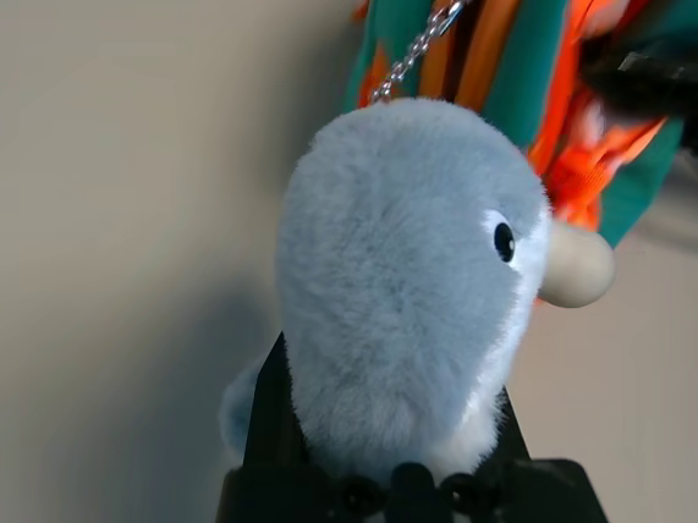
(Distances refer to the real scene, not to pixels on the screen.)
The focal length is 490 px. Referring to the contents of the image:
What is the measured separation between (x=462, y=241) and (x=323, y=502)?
4.0 centimetres

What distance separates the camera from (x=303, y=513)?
59 mm

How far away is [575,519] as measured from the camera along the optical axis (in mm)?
58

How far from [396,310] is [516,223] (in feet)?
0.078

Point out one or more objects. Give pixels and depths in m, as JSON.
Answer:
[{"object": "plush charm", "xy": [412, 284], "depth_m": 0.068}]

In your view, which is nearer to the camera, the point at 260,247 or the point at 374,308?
the point at 374,308

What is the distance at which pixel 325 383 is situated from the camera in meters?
0.070

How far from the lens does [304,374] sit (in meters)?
0.073

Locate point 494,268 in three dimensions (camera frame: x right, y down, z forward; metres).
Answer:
(0.021, 0.001, 0.070)

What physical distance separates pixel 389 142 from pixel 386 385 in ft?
0.121

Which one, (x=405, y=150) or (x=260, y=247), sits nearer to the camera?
(x=405, y=150)

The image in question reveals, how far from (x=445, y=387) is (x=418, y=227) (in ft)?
0.074

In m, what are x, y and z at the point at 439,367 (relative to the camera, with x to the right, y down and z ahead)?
(0.012, 0.015, 0.066)

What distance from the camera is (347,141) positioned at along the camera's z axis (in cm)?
7.9

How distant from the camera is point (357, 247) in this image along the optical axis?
0.071m

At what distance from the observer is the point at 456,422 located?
0.068 m

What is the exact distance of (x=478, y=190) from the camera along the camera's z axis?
0.073 m
